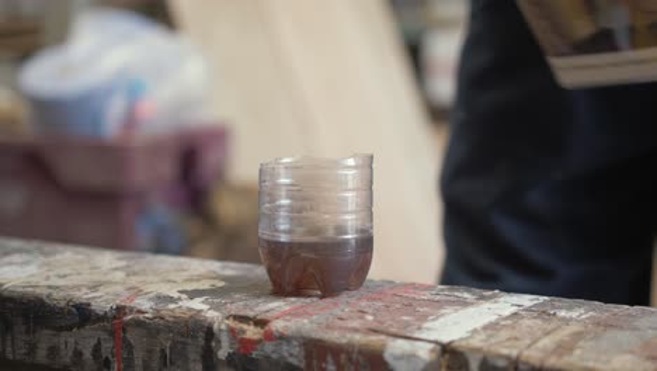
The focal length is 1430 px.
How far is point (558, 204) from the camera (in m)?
1.43
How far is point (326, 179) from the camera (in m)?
1.02
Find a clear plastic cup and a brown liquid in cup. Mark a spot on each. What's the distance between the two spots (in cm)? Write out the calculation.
Clear plastic cup: at (316, 224), depth: about 101.7 cm
Brown liquid in cup: at (316, 264), depth: about 101.1 cm
Gap across the image: about 2.9 cm
Depth gap = 101.7 - 101.1 = 0.6 cm
Total distance = sqrt(gap across the image^2 + depth gap^2) = sqrt(2.9^2 + 0.6^2) = 3.0 cm
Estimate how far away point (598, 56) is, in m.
1.14
